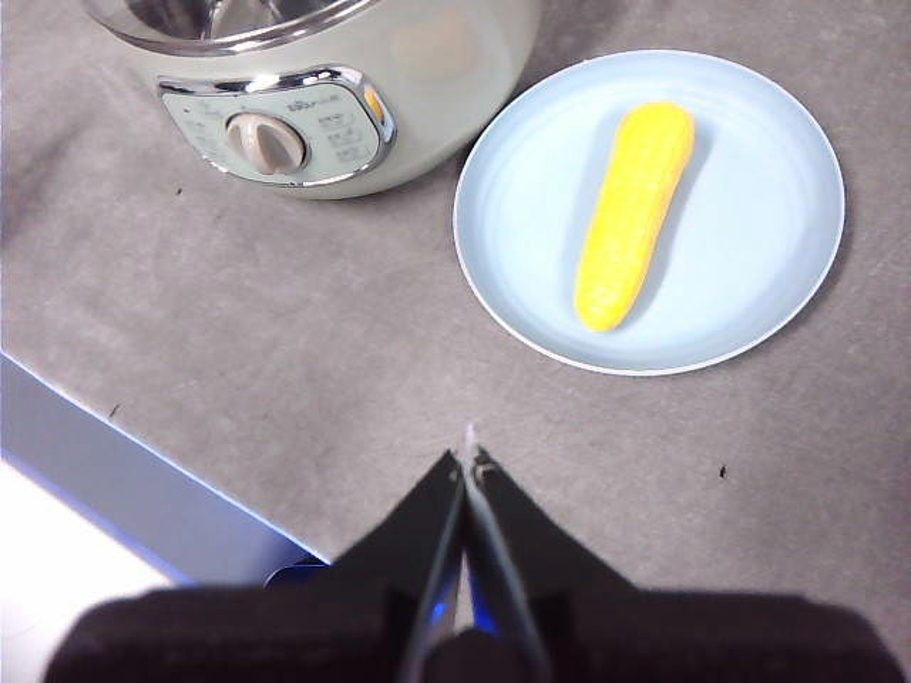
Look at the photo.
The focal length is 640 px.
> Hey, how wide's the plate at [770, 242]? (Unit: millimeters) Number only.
203
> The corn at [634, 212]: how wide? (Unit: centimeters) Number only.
3.6
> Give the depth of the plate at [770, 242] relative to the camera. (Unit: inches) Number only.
13.6
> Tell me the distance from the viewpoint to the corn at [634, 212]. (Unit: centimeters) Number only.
33.0
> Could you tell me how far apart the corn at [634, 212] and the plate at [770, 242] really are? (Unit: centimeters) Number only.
7.9
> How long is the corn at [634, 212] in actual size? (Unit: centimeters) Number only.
13.1
